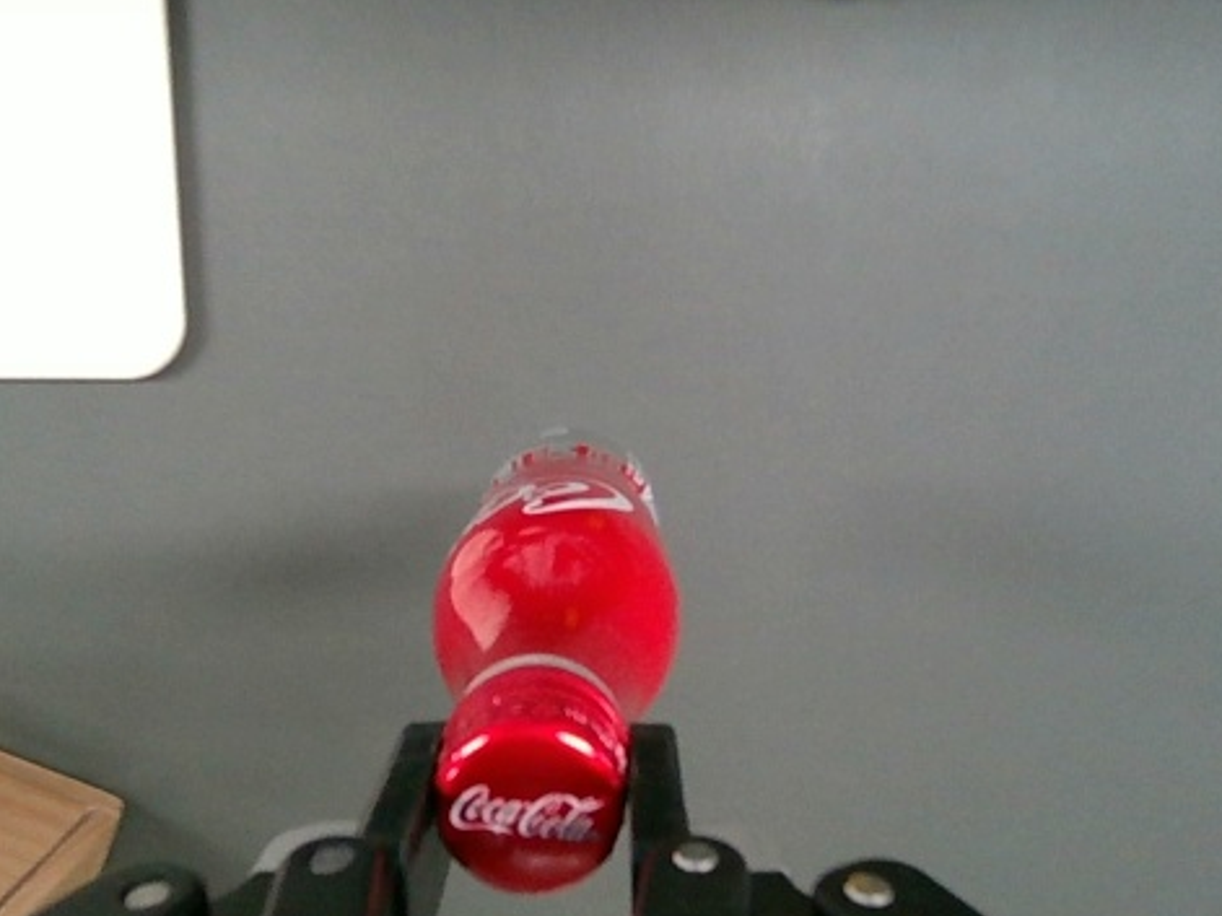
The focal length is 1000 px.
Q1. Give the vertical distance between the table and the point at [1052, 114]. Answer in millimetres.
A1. 0mm.

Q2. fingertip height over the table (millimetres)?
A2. 435mm.

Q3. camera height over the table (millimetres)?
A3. 578mm.

